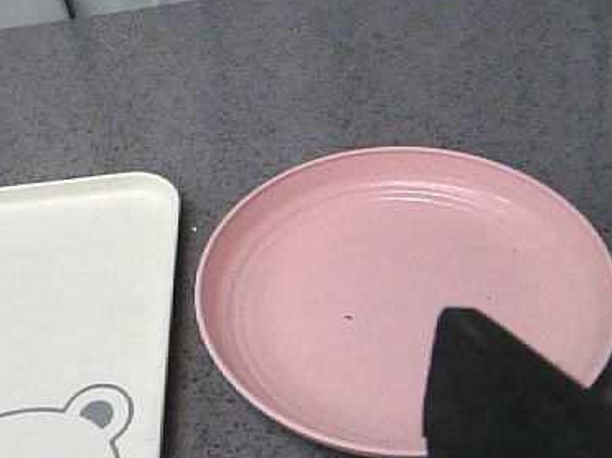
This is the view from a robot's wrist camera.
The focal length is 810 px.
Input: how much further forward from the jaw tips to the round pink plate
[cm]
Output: 28.7 cm
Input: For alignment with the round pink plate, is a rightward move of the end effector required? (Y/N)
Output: Y
